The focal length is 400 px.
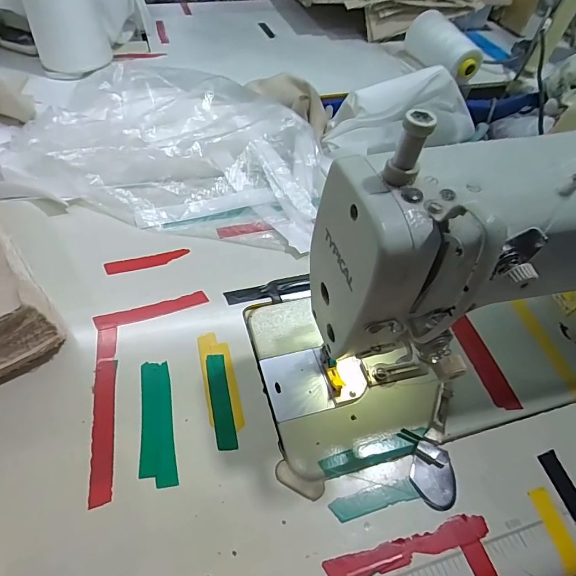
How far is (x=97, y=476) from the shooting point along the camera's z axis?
0.310 m

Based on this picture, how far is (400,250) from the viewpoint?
0.664 ft

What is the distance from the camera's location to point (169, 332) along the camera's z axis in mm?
396

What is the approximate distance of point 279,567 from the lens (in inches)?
11.38

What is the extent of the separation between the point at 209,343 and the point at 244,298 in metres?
0.066

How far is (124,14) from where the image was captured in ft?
2.483

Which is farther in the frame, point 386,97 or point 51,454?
point 386,97

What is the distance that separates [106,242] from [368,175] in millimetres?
343

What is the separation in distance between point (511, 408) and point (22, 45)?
0.988 metres

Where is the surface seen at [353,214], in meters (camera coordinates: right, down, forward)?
(0.036, -0.040, 0.222)

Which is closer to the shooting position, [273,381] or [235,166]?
[273,381]

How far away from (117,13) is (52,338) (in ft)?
2.253

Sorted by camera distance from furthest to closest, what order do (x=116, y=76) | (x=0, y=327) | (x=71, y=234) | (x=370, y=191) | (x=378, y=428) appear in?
(x=116, y=76) → (x=71, y=234) → (x=378, y=428) → (x=0, y=327) → (x=370, y=191)

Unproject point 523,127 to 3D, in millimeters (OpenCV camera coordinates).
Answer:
(440, -301, 769)

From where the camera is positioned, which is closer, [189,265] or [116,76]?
[189,265]

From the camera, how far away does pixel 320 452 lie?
0.342m

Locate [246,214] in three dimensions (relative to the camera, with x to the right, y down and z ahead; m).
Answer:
(-0.052, -0.091, 0.493)

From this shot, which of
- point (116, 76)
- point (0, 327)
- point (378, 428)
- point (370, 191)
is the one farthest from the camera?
point (116, 76)

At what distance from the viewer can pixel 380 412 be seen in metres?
0.374

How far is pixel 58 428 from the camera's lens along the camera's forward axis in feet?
1.082

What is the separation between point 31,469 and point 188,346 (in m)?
0.159

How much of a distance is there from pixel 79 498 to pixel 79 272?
227 mm

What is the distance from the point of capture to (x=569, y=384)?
0.403 m
